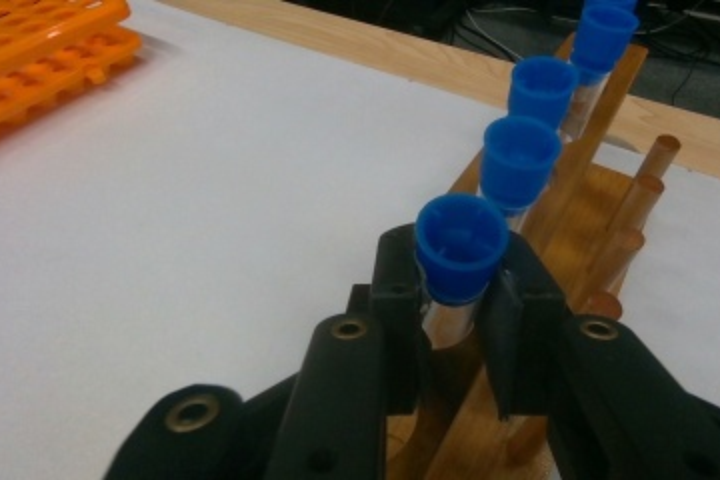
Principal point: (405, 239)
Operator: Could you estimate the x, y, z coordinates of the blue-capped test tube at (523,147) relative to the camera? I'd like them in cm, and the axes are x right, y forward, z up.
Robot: (2.2, 8.0, 1.7)
